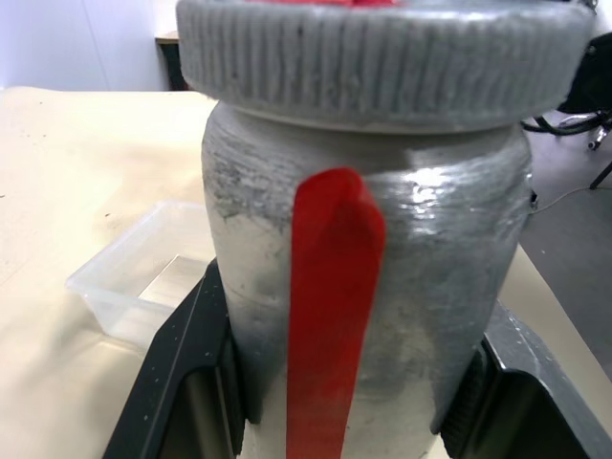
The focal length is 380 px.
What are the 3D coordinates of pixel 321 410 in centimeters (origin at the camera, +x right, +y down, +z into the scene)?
(0.2, 2.9, 6.0)

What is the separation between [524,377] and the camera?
5.8cm

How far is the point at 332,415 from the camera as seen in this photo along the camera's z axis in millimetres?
60

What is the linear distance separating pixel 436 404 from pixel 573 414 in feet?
0.063

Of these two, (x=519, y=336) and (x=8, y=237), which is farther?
(x=8, y=237)

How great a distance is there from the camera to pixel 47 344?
0.755 feet

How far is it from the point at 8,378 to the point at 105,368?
54 millimetres

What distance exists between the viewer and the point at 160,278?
275 mm

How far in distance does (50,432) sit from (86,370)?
0.036 m

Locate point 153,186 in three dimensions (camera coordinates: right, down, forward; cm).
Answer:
(-16.0, -4.6, 39.4)

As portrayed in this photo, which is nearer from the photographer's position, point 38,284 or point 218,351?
point 218,351

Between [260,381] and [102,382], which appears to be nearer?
[260,381]

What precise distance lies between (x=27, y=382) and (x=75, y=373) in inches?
1.00

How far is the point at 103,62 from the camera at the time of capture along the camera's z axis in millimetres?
853

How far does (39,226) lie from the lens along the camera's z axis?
1.111 ft

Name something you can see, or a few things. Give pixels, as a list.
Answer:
- clear box (143, 287)

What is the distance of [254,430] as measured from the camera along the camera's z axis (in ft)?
0.234

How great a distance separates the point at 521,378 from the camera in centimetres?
5.8
